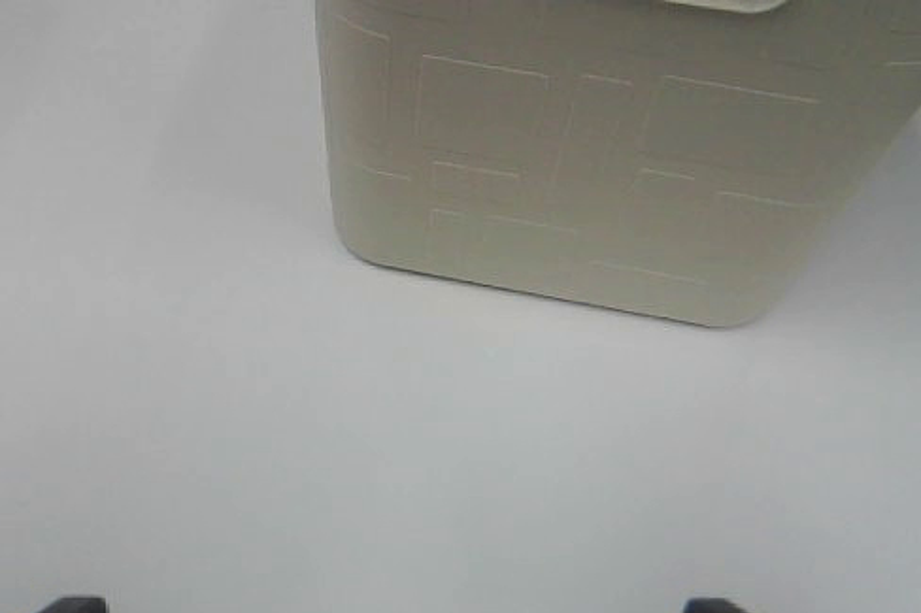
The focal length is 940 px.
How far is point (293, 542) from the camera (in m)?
0.393
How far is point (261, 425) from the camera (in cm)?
42.7
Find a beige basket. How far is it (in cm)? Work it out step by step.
Position in the image: (638, 155)
Endpoints: (331, 163), (872, 163)
Span in the image = 872 - 331 = 541 px
Actual span ≈ 22.5 cm
Distance from the camera = focal length · actual span / span in the image = 940 · 22.5 / 541 = 39.1 cm
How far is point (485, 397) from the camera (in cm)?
44.6
